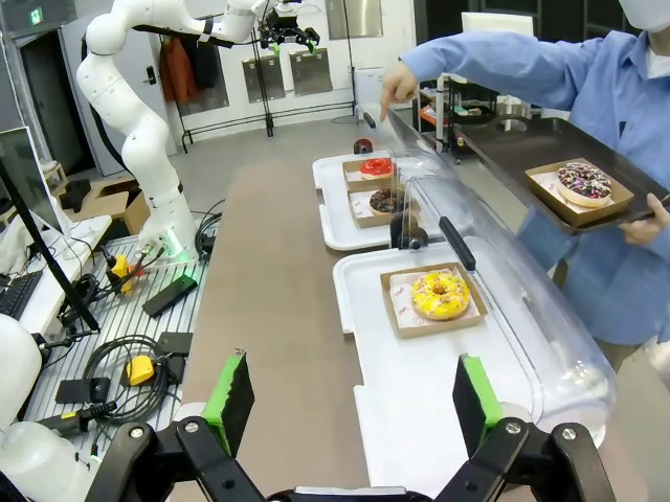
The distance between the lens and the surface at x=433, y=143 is 10.5 feet.
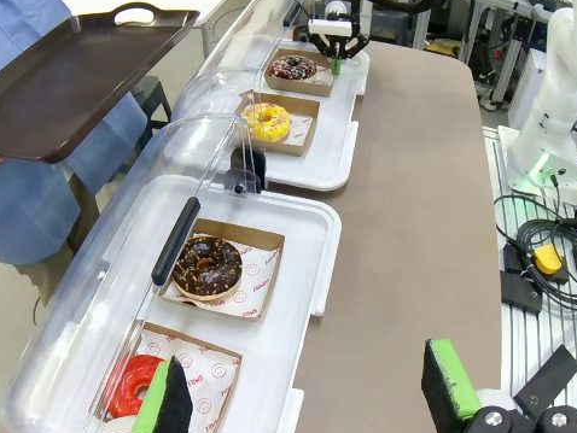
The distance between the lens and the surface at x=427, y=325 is 1.8 feet.
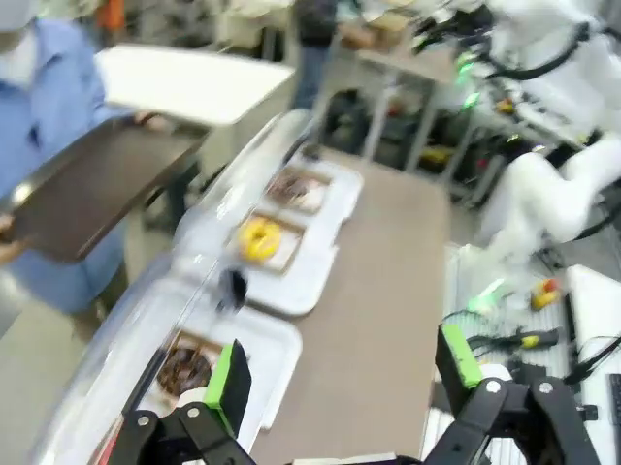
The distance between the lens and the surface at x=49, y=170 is 1.8 feet.
